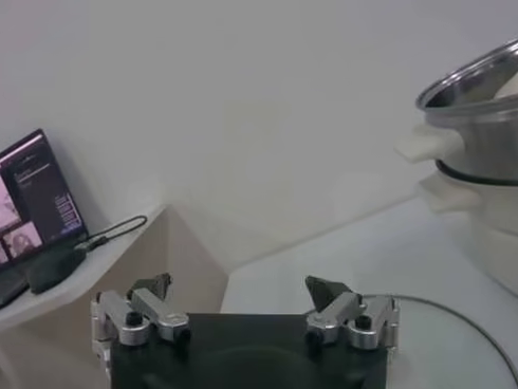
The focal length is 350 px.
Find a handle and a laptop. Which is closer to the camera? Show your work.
Handle: at (431, 142), depth ≈ 32.3 cm
Laptop: at (8, 205), depth ≈ 77.0 cm
Comparison: 32.3 < 77.0
Closer to the camera: handle
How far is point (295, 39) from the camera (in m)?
0.611
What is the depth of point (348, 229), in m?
0.667
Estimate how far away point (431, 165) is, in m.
0.635
